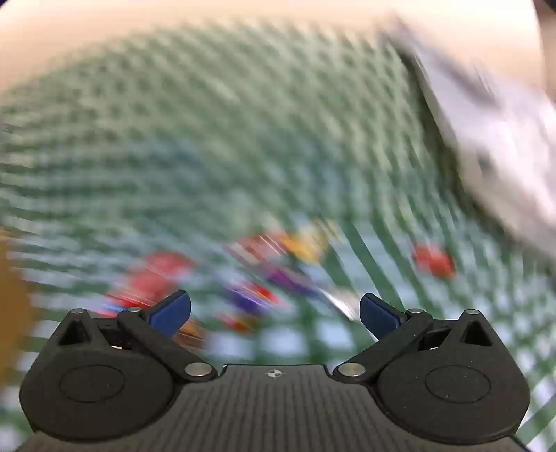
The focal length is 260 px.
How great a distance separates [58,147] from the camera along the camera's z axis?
434mm

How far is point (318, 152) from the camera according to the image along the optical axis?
515 millimetres

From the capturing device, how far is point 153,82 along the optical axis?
1.472ft

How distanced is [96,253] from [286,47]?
0.583 meters

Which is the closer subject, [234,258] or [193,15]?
[234,258]

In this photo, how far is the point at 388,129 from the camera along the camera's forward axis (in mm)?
531

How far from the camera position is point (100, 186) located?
471mm

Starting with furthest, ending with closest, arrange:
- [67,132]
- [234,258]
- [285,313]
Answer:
[67,132] → [234,258] → [285,313]

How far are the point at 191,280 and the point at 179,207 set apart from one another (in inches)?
7.39

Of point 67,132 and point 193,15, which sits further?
point 193,15

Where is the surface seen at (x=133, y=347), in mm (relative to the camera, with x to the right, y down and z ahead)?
(-47, 38, 71)

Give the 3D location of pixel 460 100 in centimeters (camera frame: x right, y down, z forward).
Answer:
(47.4, -33.8, 47.4)

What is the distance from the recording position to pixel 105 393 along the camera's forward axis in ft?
0.131

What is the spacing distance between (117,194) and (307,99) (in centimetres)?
45.0

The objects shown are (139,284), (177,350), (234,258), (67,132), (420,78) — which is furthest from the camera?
(420,78)

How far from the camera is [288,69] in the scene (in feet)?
1.585

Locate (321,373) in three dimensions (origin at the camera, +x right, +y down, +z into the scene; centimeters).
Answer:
(1.1, 3.4, 5.6)

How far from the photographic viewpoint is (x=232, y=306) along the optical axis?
1.012 feet

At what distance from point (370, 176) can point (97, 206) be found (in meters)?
0.605

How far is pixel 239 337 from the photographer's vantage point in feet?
0.874

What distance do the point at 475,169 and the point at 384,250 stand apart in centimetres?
33.2

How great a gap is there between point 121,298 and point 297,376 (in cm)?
34.1

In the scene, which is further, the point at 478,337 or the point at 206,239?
the point at 206,239
